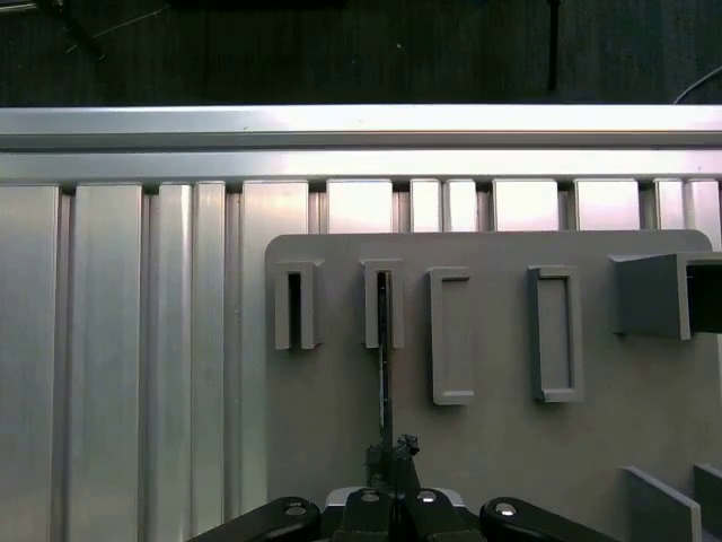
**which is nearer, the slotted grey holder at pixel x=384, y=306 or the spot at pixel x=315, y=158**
The slotted grey holder at pixel x=384, y=306.

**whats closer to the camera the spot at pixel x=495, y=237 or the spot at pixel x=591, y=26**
The spot at pixel x=495, y=237.

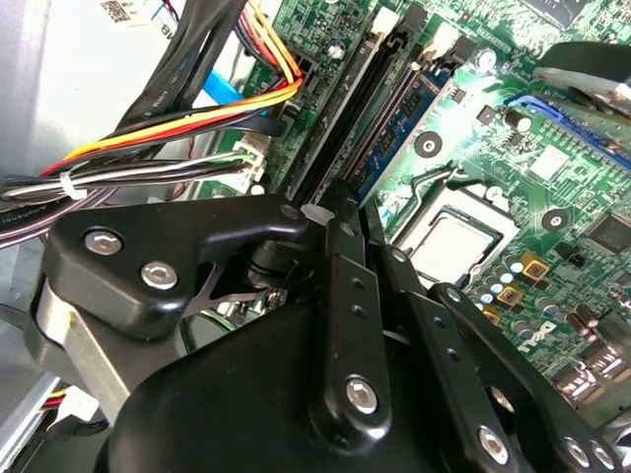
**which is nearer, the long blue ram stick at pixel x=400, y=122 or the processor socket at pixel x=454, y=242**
The long blue ram stick.

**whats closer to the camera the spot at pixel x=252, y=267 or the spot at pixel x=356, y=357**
The spot at pixel x=356, y=357.

